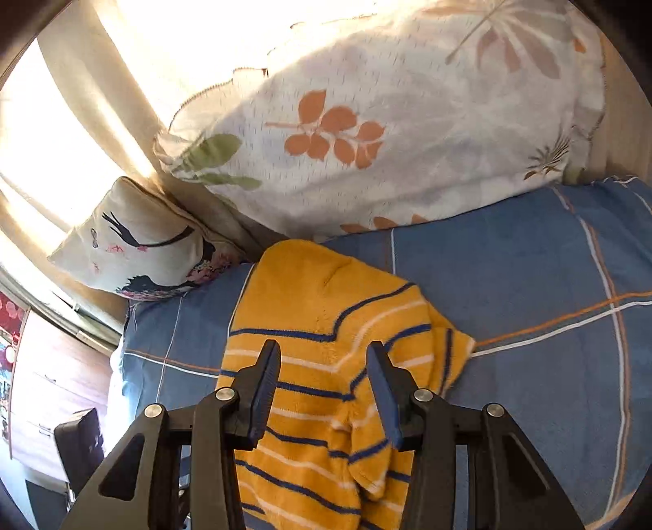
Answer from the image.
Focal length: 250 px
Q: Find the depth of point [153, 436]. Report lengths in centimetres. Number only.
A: 5.0
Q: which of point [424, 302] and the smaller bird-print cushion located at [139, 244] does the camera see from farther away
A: smaller bird-print cushion located at [139, 244]
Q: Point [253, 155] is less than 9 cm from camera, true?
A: no
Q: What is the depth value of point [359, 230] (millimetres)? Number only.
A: 305
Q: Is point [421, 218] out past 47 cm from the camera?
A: no
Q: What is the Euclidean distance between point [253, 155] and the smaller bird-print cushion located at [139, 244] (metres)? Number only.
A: 0.207
